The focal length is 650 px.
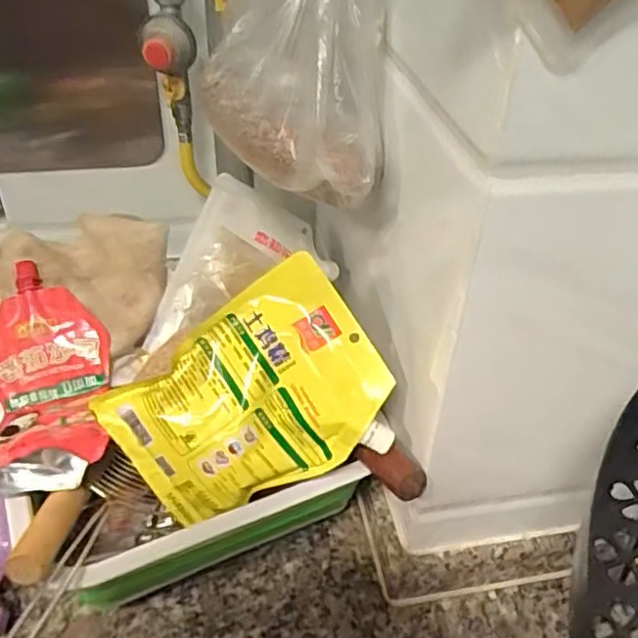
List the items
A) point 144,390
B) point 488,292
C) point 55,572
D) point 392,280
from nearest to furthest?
point 488,292
point 55,572
point 144,390
point 392,280

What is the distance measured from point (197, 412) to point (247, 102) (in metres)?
0.239

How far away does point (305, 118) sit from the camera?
0.472 metres

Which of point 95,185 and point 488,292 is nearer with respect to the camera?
point 488,292

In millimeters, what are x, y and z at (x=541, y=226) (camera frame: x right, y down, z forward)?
(131, -54, 373)

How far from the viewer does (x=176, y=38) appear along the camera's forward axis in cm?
67.6

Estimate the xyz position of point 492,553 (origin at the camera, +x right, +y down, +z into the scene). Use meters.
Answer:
(0.152, 0.205, 0.562)

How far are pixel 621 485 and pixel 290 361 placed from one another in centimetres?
25.3

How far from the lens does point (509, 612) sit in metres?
0.572

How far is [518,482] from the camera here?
52.6cm

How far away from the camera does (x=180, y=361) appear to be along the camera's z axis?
508 mm

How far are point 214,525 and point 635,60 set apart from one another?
41.0cm

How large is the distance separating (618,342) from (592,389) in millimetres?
46

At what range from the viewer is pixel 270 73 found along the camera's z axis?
0.493 m

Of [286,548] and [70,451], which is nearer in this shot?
[70,451]

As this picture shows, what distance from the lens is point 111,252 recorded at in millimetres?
637

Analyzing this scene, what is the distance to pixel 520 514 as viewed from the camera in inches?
21.82

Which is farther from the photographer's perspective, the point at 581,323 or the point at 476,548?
the point at 476,548

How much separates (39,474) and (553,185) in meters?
0.423

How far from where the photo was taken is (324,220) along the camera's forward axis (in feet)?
2.850

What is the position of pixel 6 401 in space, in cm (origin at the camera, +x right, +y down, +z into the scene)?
(-27.3, 7.2, 58.1)

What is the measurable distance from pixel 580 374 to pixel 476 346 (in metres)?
0.092

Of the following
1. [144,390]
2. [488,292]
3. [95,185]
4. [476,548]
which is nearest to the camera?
[488,292]
